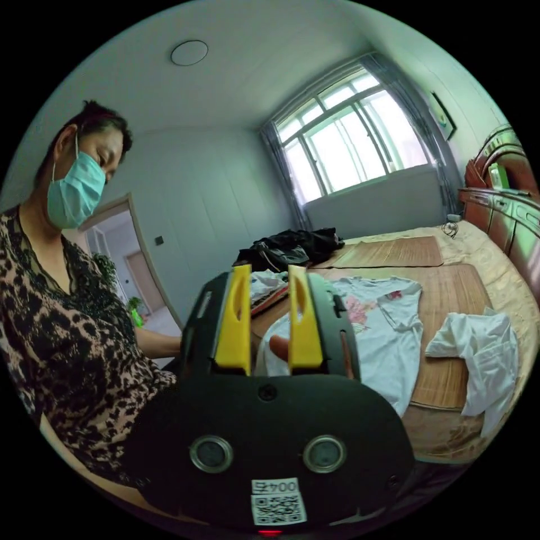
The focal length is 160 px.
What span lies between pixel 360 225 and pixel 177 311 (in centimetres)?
320.0

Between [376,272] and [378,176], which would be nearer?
[376,272]

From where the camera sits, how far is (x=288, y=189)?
3049 mm

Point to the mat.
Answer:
(449,292)

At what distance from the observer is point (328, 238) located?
59.29 inches

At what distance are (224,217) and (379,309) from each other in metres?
2.574

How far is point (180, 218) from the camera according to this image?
6.864 ft

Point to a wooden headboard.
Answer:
(507,185)

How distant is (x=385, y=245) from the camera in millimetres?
1108

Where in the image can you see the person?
(62,314)

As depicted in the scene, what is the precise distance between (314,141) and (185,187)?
245.4cm

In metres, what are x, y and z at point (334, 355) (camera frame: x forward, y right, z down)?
(0.062, 0.029, 0.035)

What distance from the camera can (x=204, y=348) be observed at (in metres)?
0.064

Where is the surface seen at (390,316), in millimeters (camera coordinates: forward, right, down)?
(447, 420, 138)

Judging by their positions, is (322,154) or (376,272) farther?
(322,154)

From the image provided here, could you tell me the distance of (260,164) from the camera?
280.2cm

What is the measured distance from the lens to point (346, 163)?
204.3 centimetres

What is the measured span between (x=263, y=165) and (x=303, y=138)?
0.996m

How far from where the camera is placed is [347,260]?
1136 millimetres

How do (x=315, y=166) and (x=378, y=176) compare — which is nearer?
(x=378, y=176)
